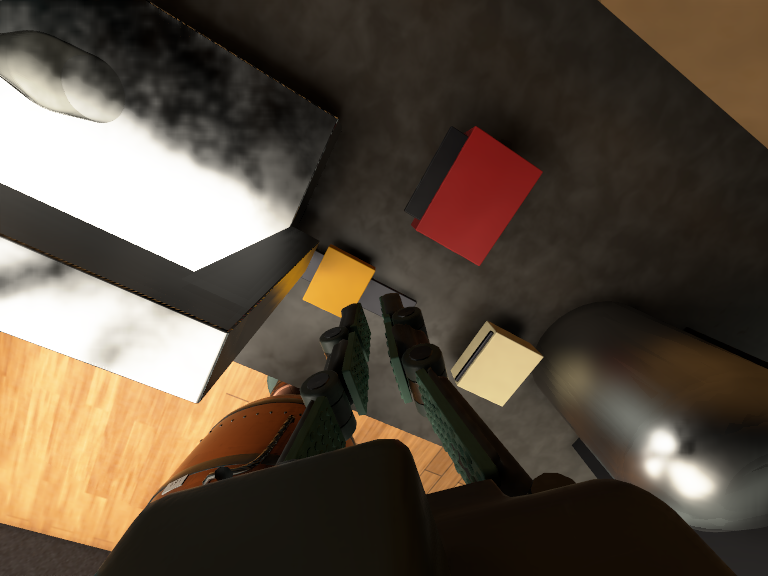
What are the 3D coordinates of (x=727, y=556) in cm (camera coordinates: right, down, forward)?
(51.7, 40.4, 43.1)

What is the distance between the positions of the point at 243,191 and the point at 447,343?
0.47 metres

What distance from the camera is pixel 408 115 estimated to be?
1.508ft

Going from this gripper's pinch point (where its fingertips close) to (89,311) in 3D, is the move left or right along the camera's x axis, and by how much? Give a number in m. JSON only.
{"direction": "left", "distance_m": 0.160}

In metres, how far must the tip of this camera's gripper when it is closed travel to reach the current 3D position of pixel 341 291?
0.34

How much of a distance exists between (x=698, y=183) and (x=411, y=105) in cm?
53.2

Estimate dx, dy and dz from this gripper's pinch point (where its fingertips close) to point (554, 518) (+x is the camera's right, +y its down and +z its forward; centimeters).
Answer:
(2.7, 0.6, -13.3)

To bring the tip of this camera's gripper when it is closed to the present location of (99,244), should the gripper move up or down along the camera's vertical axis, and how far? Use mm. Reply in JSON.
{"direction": "up", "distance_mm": 51}

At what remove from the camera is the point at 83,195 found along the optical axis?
0.42 metres

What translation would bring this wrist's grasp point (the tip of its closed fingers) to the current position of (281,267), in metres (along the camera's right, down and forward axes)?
(-0.098, -0.045, 0.118)

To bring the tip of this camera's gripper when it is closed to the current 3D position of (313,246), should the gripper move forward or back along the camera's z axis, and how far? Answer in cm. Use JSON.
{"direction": "forward", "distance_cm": 24.3}

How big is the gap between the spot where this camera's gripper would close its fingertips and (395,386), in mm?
501

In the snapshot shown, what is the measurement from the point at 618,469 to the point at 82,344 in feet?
2.00

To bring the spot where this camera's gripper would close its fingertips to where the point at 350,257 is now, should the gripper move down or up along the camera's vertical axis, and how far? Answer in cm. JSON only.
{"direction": "up", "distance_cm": 7.7}

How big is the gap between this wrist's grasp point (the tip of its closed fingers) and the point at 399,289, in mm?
389

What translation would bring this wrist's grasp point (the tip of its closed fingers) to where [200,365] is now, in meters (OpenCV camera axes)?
(-0.107, 0.023, 0.004)

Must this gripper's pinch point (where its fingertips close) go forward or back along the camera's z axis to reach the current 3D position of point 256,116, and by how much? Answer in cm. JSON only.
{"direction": "forward", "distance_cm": 23.0}

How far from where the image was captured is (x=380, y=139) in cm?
46.9

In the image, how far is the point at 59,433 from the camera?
5.780 feet

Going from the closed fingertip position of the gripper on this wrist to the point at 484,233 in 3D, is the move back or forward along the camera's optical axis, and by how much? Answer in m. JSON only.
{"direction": "forward", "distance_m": 0.266}
